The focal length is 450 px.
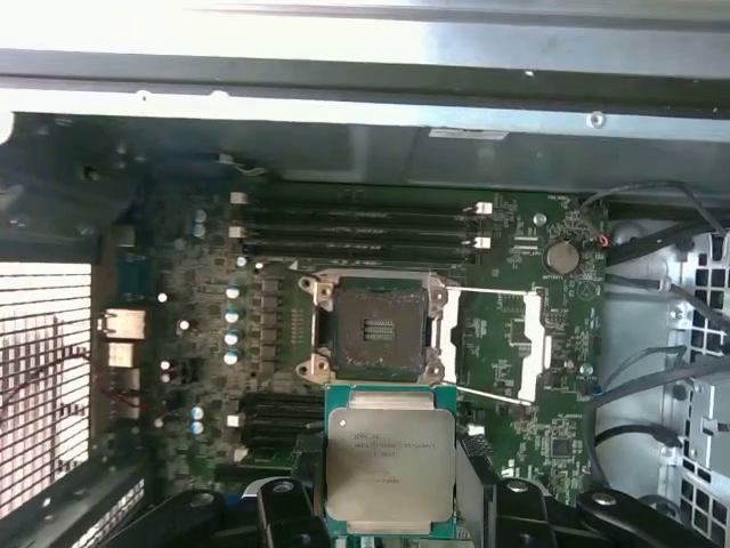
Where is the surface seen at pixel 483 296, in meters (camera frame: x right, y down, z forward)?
(0.076, 0.011, 0.290)

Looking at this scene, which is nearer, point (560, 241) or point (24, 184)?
point (24, 184)

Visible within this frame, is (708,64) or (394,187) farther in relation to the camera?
(394,187)

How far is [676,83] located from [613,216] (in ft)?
0.59

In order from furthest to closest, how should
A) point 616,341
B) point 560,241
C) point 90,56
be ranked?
1. point 616,341
2. point 560,241
3. point 90,56

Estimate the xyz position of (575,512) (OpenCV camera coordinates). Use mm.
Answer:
(49, 55, 105)

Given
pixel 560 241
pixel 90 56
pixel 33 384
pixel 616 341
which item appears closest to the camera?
pixel 90 56

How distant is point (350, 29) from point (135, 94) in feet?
0.23

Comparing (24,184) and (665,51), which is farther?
(24,184)

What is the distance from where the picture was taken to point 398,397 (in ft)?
0.50

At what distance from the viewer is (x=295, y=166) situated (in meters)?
0.26

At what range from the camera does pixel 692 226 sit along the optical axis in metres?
0.29

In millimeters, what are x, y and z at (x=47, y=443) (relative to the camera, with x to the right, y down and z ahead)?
(-157, 81, 220)

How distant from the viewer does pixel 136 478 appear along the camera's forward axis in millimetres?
273

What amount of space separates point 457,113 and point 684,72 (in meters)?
0.07

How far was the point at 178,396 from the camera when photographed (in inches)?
11.32

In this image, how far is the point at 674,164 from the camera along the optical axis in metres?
0.21

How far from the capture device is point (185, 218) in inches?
11.35

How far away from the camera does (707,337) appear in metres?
0.28

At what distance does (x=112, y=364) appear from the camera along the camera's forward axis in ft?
0.86

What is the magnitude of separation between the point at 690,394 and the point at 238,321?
0.989 ft

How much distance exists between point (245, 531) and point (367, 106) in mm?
117

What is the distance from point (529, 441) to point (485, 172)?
0.574 ft
